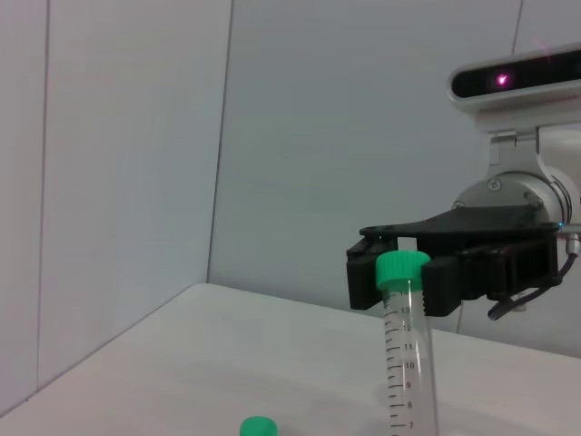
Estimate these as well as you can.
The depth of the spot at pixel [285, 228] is 32 inches.
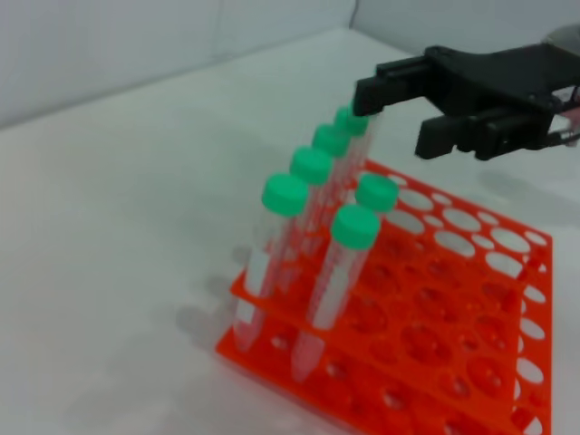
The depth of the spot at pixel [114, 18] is 19 inches.
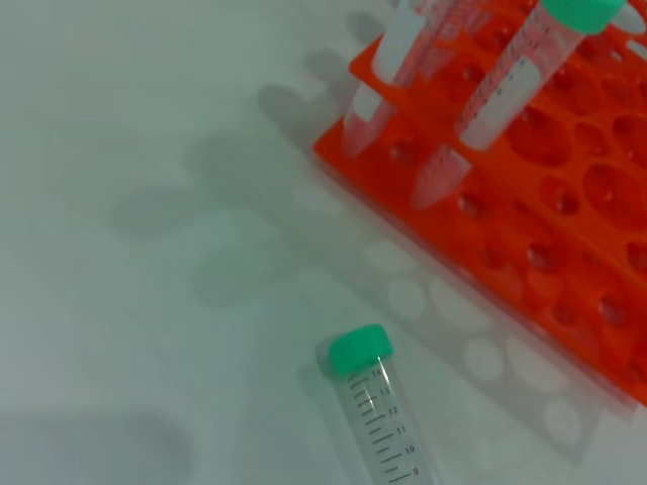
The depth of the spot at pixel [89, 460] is 7 inches.
